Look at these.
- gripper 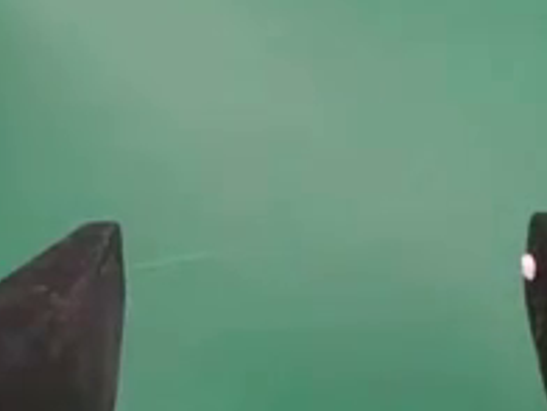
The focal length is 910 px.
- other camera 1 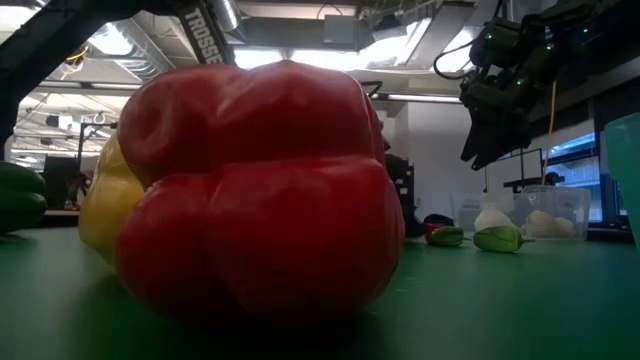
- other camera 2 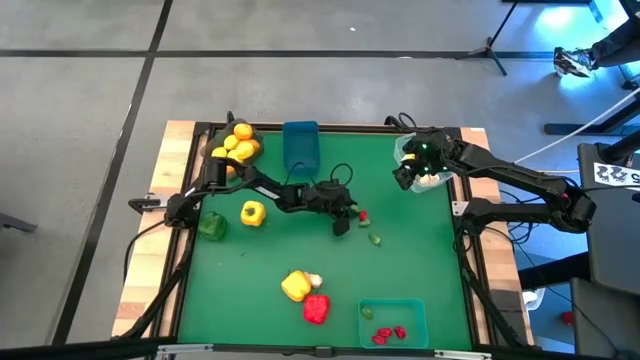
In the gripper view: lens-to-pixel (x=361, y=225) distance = 220 mm
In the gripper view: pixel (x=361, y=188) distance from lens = 222 mm
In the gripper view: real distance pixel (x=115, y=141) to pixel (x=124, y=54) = 24 mm
